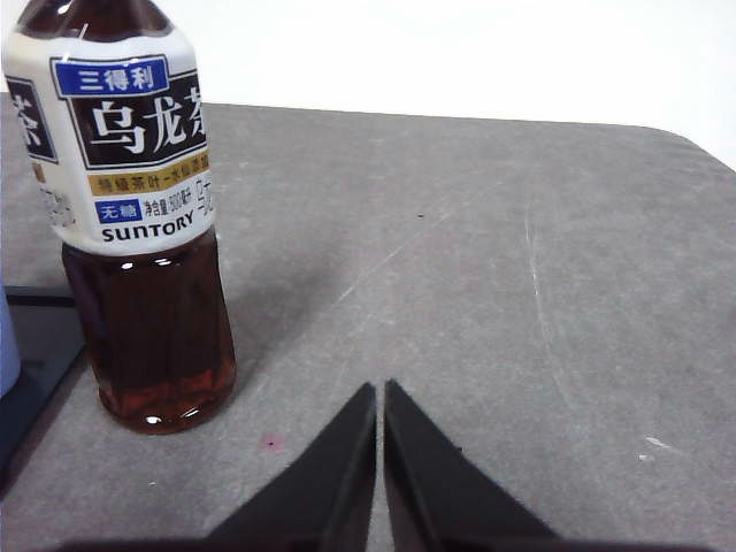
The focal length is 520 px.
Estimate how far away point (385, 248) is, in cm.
40.2
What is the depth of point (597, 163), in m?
0.593
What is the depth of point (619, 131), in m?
0.701
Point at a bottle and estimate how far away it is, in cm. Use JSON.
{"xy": [100, 71], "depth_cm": 16.0}
